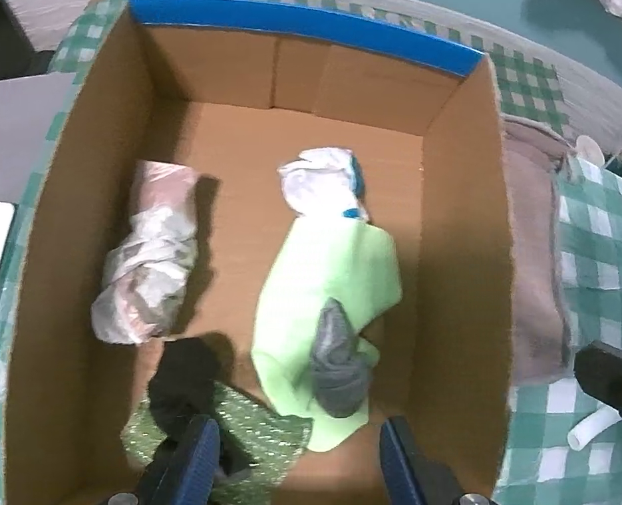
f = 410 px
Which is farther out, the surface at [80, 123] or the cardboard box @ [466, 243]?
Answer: The cardboard box @ [466, 243] is further away.
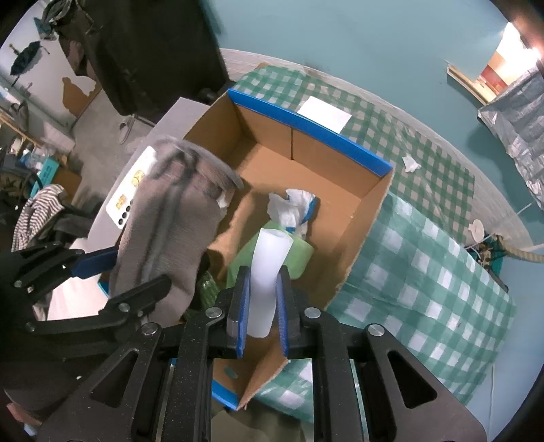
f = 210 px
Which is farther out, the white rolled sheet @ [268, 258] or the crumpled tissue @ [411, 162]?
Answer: The crumpled tissue is further away.
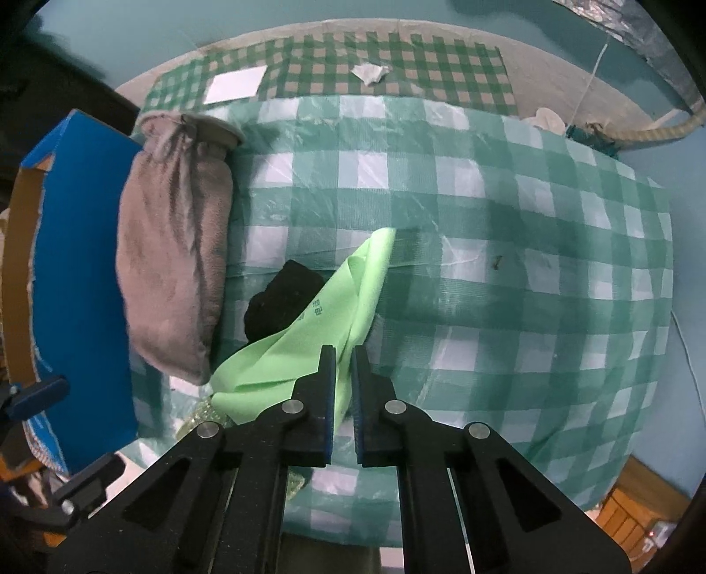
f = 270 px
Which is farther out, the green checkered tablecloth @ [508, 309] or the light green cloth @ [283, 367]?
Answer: The green checkered tablecloth is further away.
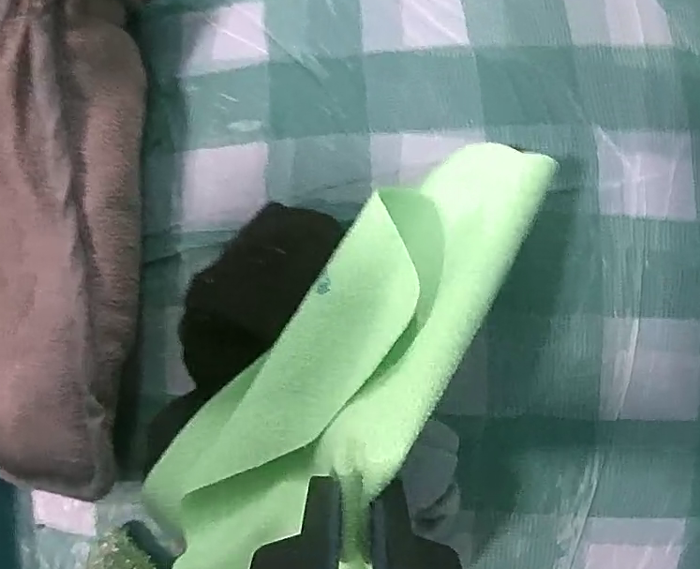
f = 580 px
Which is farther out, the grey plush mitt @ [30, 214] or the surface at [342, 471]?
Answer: The grey plush mitt @ [30, 214] is further away.
